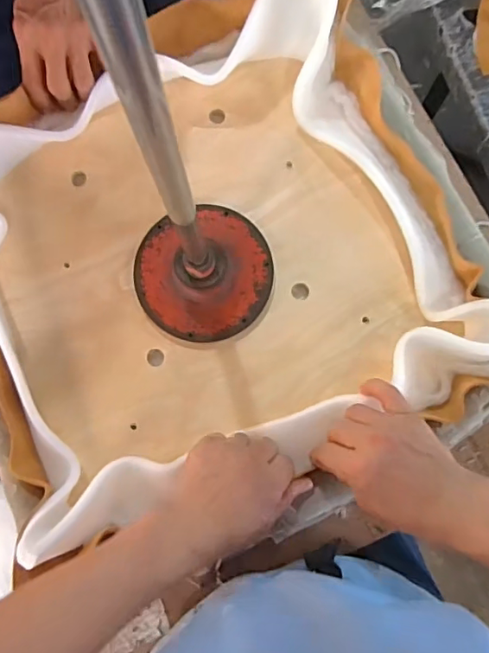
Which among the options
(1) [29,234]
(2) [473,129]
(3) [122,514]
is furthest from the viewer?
(2) [473,129]

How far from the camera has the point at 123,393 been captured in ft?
1.836

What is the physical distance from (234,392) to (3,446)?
0.244 metres

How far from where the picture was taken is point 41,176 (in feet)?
1.920

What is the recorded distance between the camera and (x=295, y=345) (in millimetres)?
564

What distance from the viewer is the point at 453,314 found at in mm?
541

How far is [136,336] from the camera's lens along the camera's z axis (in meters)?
0.561

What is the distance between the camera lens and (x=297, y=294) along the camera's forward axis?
1.861 feet

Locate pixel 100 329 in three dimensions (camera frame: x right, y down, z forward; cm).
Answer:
(-15.8, 0.4, 56.7)

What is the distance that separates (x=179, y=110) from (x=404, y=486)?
45.1cm

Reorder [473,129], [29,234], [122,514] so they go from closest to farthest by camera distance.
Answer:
[122,514] → [29,234] → [473,129]

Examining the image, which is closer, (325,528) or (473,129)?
(325,528)

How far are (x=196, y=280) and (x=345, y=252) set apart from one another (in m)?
0.167

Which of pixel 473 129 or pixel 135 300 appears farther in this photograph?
pixel 473 129

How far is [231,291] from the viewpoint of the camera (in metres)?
0.556

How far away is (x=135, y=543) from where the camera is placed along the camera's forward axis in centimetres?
40.8

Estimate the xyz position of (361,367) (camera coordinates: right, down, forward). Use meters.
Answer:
(0.121, 0.043, 0.560)

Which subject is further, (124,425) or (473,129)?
(473,129)

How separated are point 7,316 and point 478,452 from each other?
0.541 meters

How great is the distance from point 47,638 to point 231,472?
185 mm

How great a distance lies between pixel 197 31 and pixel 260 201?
196 mm

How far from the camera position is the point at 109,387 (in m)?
0.563

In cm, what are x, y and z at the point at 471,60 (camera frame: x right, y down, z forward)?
(39.9, -47.0, 95.7)
